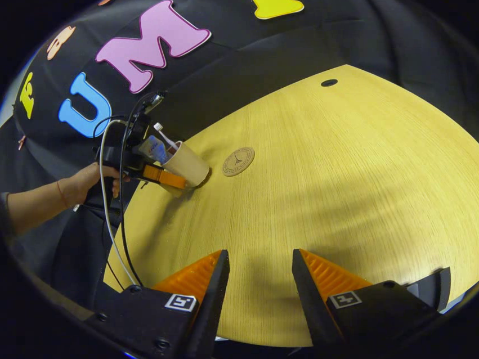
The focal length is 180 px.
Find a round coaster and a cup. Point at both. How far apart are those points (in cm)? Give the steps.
Round coaster: at (238, 161), depth ≈ 39.9 cm
Cup: at (187, 164), depth ≈ 37.9 cm
Difference in the image plane ≈ 11.1 cm
Depth difference = 39.9 - 37.9 = 2.0 cm
Distance = √(difference in the image plane² + depth difference²) = √(11.1² + 2.0²) = 11.3 cm
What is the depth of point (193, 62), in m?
0.464
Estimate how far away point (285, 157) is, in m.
0.327
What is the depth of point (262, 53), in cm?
46.5
